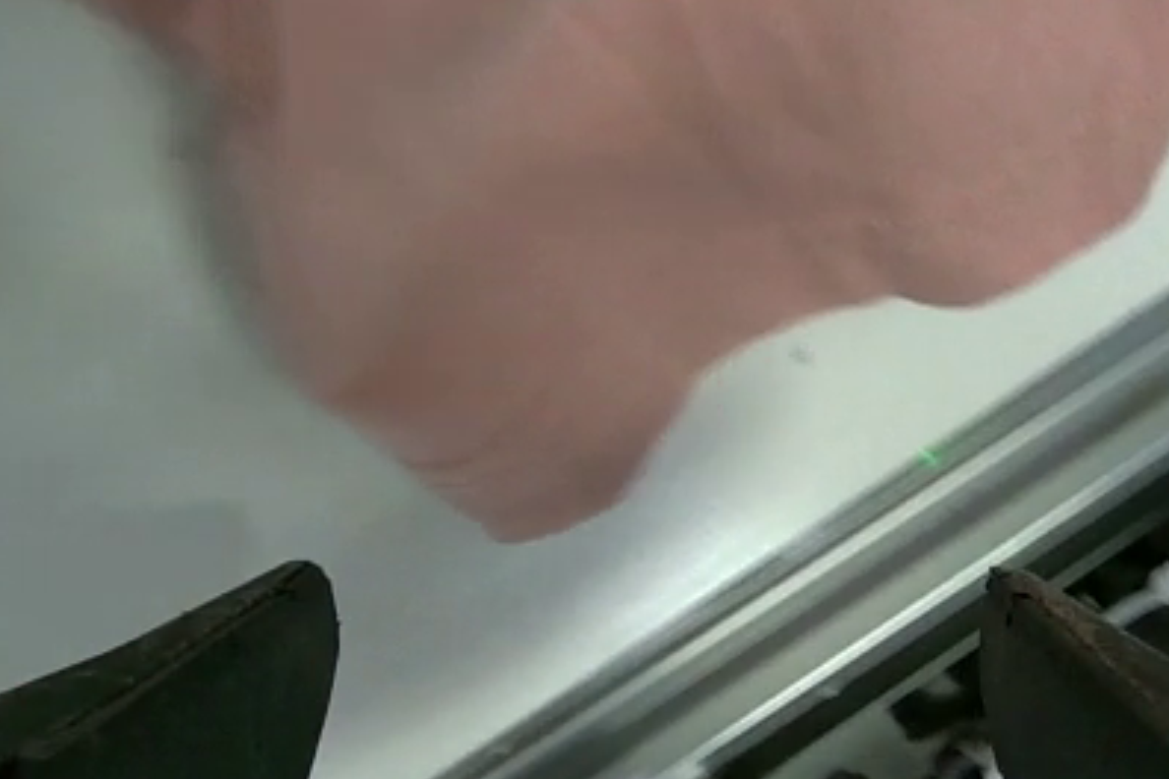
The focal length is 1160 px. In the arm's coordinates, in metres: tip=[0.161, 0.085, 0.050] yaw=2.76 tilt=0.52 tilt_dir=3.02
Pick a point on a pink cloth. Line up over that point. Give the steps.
Pink cloth: pixel (621, 54)
Where the gripper would land: (539, 422)
Gap right in the image ≈ 0.018 m
Gap up in the image ≈ 0.052 m
Image right, in the arm's axes = (cos(yaw), sin(yaw)) = (cos(2.76), sin(2.76)) = (-0.928, 0.372)
Image up, in the arm's axes = (-sin(yaw), cos(yaw)) = (-0.372, -0.928)
Move = gap right * image right + gap up * image up = 0.018 * (-0.928, 0.372) + 0.052 * (-0.372, -0.928) = (-0.036, -0.042) m
Goal = tip + move = (0.161, 0.085) + (-0.036, -0.042) = (0.125, 0.043) m
Distance to move = sqrt((-0.036)^2 + (-0.042)^2) = 0.055 m
Lined up to begin with (within 0.02 m)? 0.055 >= 0.02, so no
